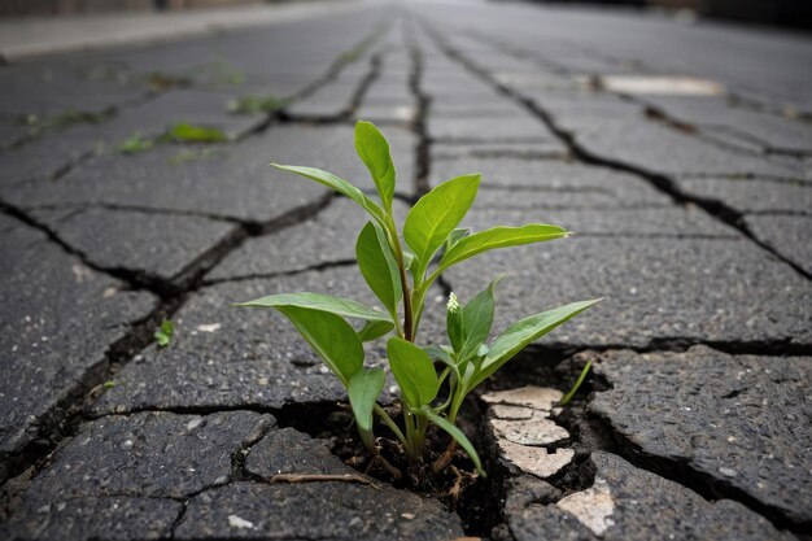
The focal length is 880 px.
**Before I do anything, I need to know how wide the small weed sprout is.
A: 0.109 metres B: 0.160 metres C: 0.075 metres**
B

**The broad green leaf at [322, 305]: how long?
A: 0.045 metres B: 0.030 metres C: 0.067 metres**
C

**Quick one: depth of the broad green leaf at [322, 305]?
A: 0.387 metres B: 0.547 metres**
A

